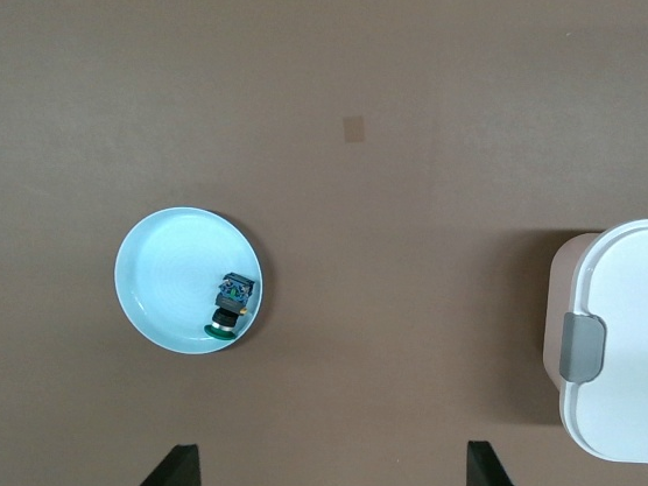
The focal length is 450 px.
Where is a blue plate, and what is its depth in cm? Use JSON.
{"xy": [176, 256], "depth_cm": 57.2}
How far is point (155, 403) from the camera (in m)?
0.613
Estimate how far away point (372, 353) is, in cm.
58.8
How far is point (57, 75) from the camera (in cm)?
54.0
